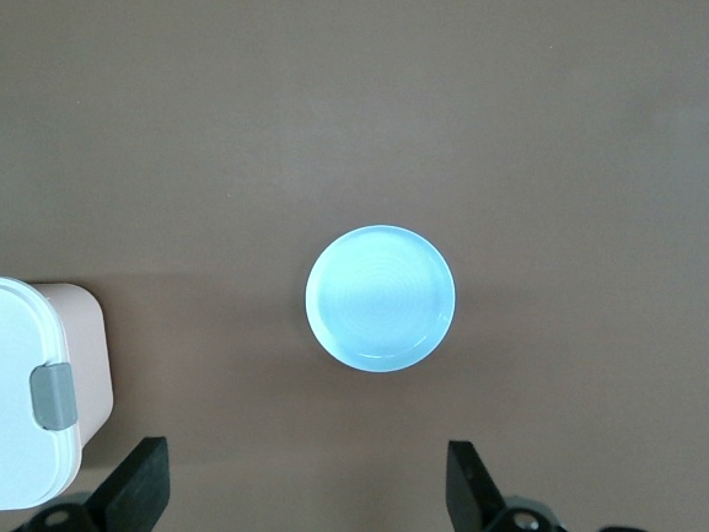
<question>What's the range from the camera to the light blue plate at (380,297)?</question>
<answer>60.1 centimeters.</answer>
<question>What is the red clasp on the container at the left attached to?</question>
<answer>The clasp is grey, not red, and it is on the side of the container's lid.</answer>
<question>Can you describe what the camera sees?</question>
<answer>A round, light blue plate-like object sits near the middle of a plain grey-brown surface. At the left edge is part of a white container with a lid and a grey clasp. Two black gripper fingers reach in from the bottom of the view.</answer>
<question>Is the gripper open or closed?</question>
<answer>It is open.</answer>
